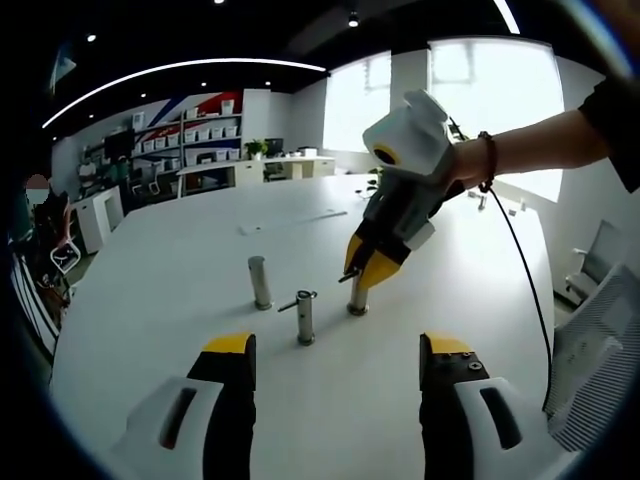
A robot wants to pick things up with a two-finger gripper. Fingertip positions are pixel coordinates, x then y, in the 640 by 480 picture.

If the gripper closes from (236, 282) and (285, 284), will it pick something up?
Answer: Yes

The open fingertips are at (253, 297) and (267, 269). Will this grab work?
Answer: Yes

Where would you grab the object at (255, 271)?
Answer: [[243, 285], [277, 280]]

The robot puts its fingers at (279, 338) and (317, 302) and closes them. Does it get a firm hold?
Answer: Yes

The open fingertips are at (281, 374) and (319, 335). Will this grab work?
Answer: No

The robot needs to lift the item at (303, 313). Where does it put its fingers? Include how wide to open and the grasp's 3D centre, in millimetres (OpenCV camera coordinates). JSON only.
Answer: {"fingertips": [[286, 343], [315, 299]], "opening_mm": 65, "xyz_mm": [-28, 72, 189]}

